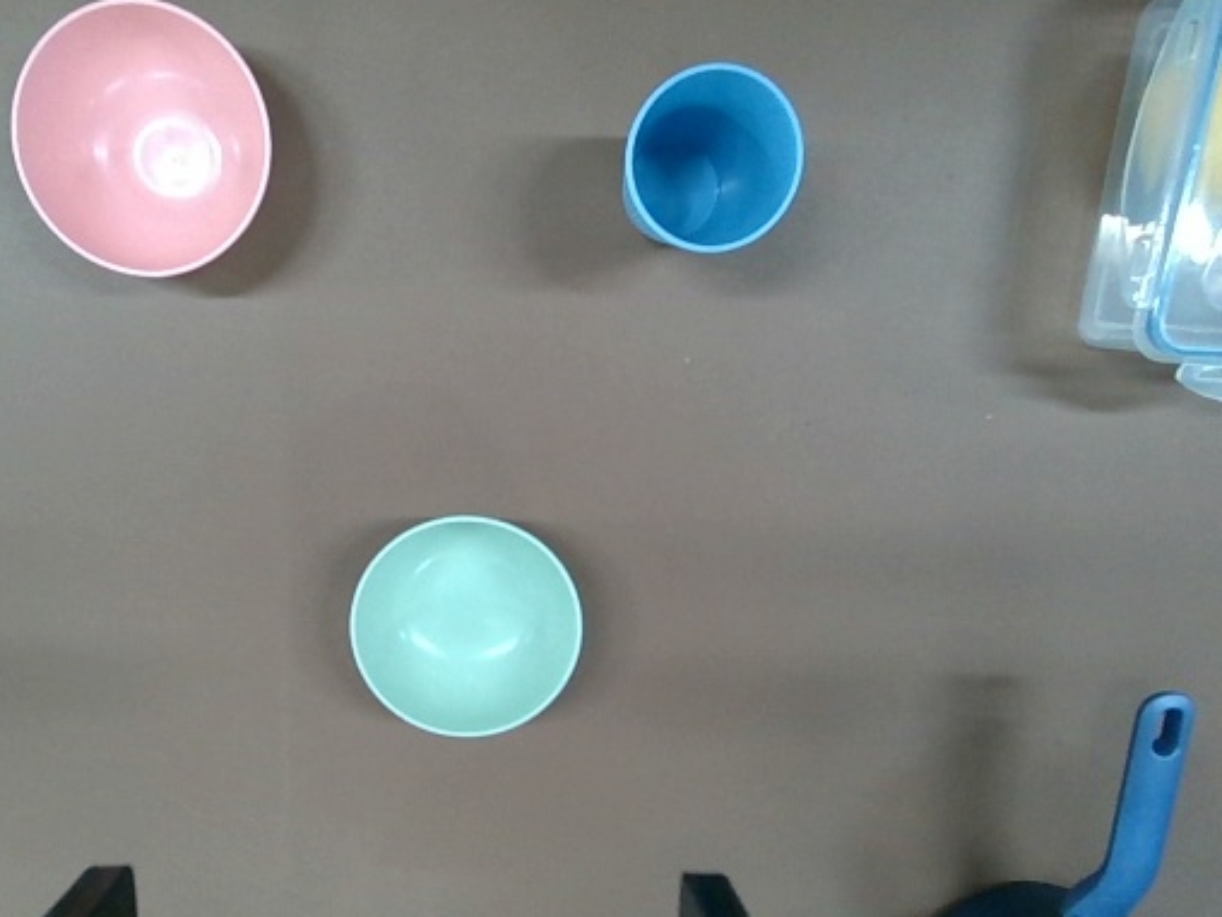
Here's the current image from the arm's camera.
**If a hand at the photo's centre reaches for the pink bowl at column 143, row 148, does it go right or left?
a: right
b: left**
b

**A hand reaching in from which edge of the photo is less likely to knock the pink bowl at column 143, row 148, left or right?
a: left
b: right**
b

